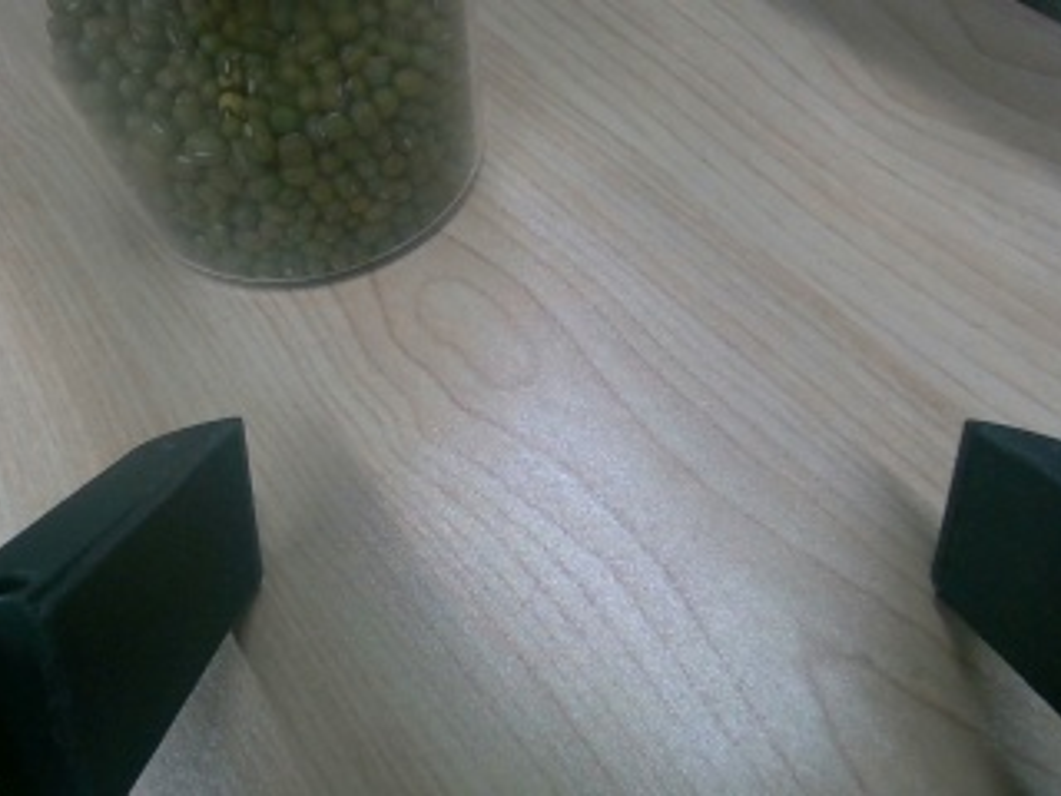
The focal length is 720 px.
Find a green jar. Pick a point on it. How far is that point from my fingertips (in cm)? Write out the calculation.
Where the fingertips would meet: pixel (585, 440), depth ≈ 11.2 cm
Green jar: pixel (280, 107), depth ≈ 7.6 cm
Forward = object depth - fingertip depth = 7.6 - 11.2 = -3.6 cm
Right of the fingertips ≈ -3.5 cm
Down from the fingertips ≈ -3.7 cm
Straight-line distance = √(forward² + right² + down²) = √((-3.6)² + (-3.5)² + (-3.7)²) = 6.2 cm
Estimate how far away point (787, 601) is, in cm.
7.7
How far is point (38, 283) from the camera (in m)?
0.098
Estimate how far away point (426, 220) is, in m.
0.097
